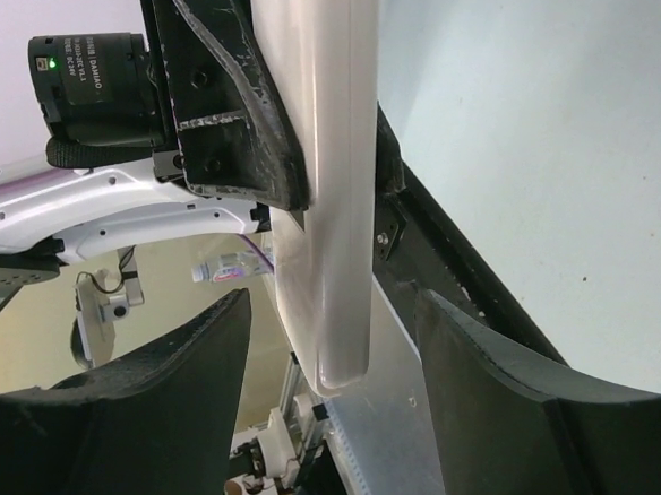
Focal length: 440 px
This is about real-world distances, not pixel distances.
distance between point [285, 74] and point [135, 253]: 0.89 m
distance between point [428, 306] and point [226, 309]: 0.05 m
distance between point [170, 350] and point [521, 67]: 0.32 m
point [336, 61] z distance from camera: 0.09 m
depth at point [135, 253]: 0.90 m
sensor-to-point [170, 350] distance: 0.09 m
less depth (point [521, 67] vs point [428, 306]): Point [428, 306]
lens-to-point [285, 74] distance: 0.10 m
